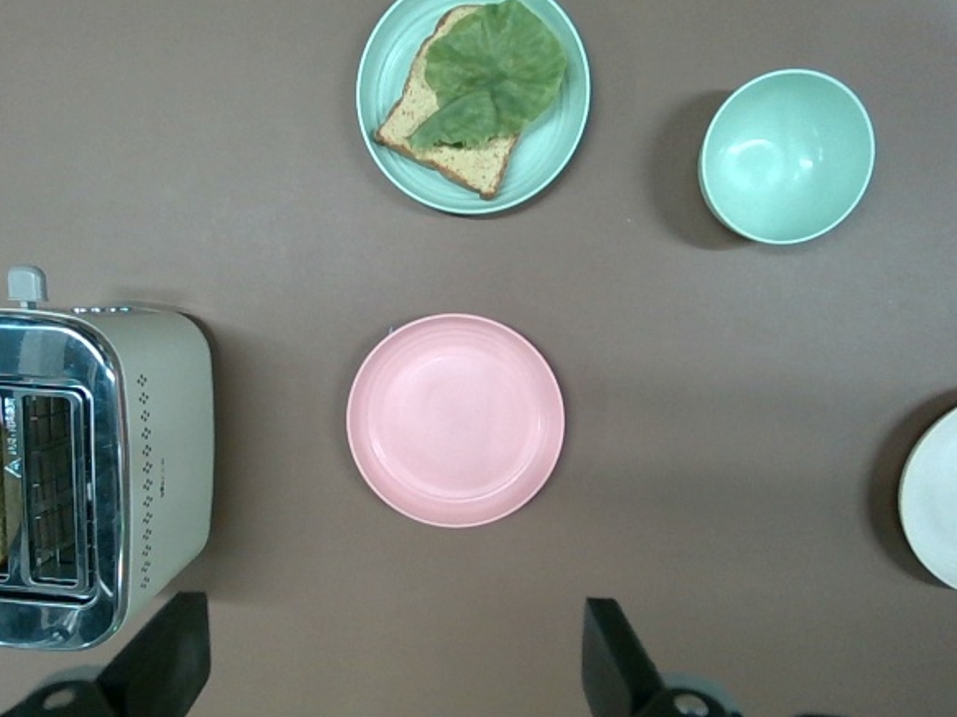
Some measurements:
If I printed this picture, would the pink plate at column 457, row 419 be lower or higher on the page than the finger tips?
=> Higher.
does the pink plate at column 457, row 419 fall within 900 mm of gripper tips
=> Yes.
